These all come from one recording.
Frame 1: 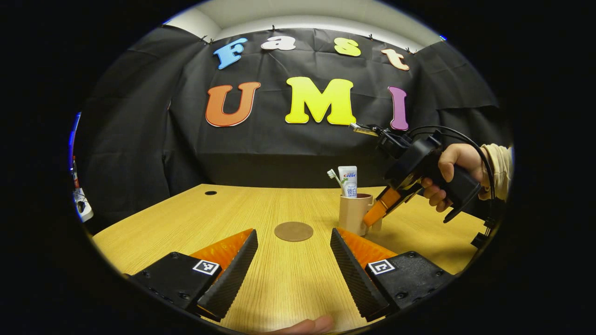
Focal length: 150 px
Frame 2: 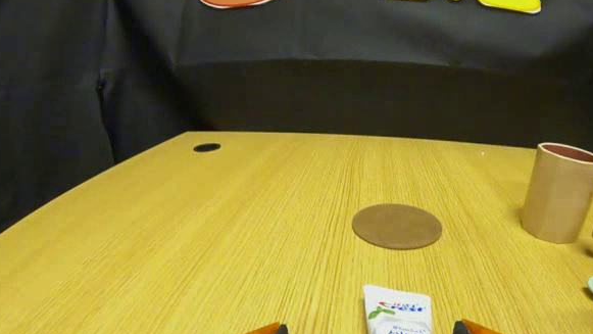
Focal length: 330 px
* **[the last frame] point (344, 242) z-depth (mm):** 290
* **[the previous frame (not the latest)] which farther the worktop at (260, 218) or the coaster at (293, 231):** worktop
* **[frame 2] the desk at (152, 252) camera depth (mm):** 282
